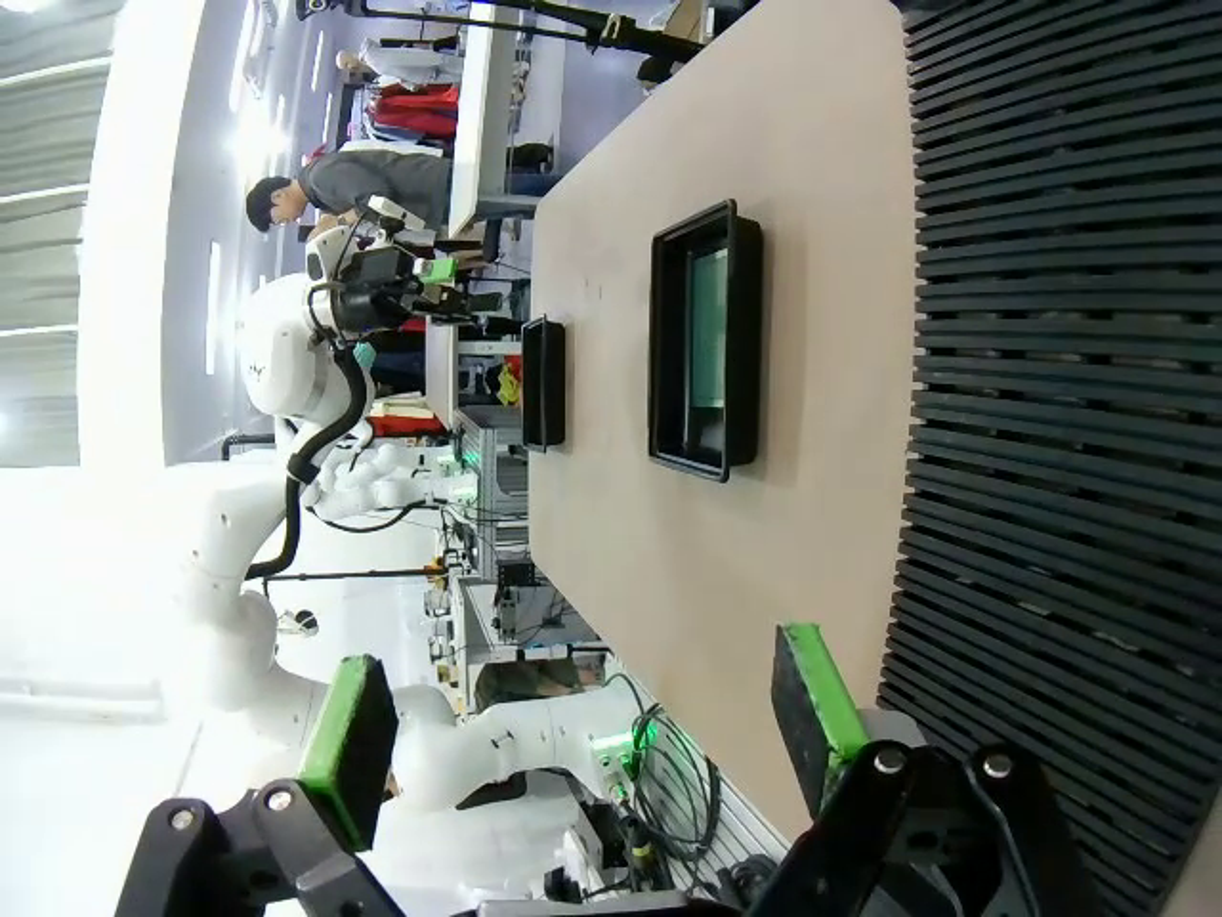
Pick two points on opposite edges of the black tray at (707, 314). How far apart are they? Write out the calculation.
True size: about 19.2 cm
Opposite edges: (702, 474), (708, 208)
Size in pixels = sqrt((708 - 702)^2 + (474 - 208)^2) = 266 px
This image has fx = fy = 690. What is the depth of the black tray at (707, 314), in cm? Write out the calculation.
Distance = focal length * true size / size in pixels = 690 * 19.2 / 266 = 49.8 cm
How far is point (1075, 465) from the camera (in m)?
0.213
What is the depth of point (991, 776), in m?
0.089
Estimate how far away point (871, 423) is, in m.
0.354
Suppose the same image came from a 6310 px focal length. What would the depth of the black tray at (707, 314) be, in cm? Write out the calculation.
Distance = focal length * true size / size in pixels = 6310 * 19.2 / 266 = 455.5 cm
